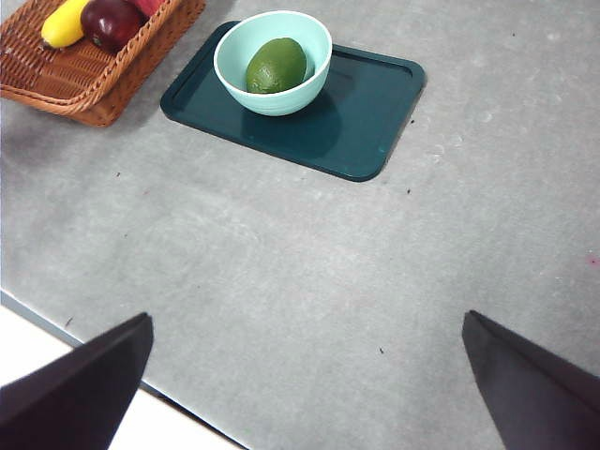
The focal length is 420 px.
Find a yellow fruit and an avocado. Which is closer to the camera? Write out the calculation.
Yellow fruit: at (64, 24), depth ≈ 50.8 cm
Avocado: at (277, 66), depth ≈ 40.9 cm
Compare the depths: 40.9 < 50.8
Closer to the camera: avocado
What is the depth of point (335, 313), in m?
0.353
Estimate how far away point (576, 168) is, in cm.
39.0
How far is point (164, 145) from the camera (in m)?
0.463
